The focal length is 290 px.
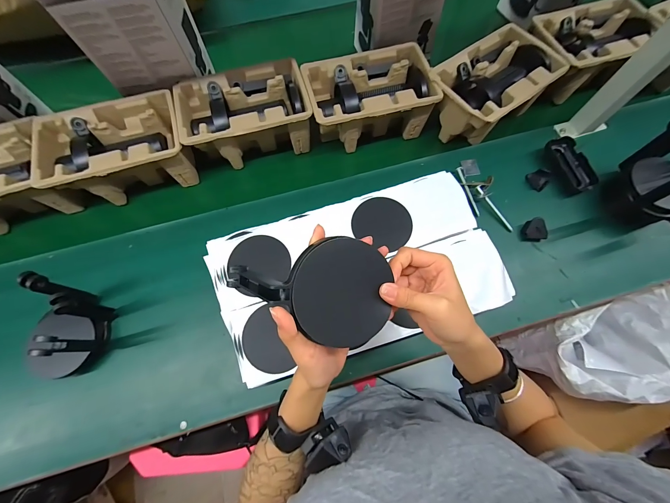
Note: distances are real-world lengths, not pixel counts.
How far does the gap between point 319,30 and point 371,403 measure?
887 mm

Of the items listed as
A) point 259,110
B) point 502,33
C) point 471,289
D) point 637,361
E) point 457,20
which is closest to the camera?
point 471,289

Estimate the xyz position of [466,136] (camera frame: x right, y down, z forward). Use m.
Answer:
(0.262, -0.230, 0.573)

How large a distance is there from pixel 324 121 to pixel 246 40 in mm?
485

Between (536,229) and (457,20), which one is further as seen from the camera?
(457,20)

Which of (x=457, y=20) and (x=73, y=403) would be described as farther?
(x=457, y=20)

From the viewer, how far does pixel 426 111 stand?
519 millimetres

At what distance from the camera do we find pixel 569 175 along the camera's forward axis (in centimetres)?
54.4

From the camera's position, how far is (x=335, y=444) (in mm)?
303

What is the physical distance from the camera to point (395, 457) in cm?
27.7

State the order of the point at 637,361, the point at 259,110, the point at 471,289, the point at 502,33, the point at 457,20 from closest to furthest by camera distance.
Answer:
the point at 471,289 → the point at 259,110 → the point at 502,33 → the point at 637,361 → the point at 457,20

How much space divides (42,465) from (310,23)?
1036 mm

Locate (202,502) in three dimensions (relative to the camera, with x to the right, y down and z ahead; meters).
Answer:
(-0.439, 0.833, 0.954)

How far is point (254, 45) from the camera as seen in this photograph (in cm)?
76.3

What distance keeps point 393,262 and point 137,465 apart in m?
0.752

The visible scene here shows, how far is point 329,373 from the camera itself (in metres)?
0.273

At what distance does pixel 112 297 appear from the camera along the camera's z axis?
1.585 feet

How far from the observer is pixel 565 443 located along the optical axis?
1.089ft

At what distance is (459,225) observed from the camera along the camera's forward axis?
1.569 ft

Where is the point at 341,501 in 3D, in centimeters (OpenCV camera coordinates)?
(0.5, 21.3, 24.5)

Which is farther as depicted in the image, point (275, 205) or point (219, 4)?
point (219, 4)

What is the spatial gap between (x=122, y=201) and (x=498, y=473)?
0.669 m

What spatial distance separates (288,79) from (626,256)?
0.671m
